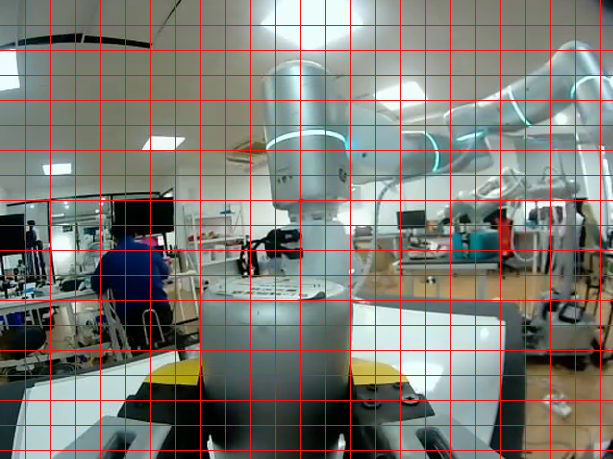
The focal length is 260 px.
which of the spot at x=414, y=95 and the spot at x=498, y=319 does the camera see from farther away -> Farther: the spot at x=414, y=95
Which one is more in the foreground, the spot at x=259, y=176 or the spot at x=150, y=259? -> The spot at x=150, y=259 sits closer.
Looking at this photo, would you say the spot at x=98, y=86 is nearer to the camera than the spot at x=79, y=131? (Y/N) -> Y
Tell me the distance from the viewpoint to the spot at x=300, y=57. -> 2.13 metres from the camera.
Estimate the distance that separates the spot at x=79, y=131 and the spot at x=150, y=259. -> My estimate is 2.59 metres.
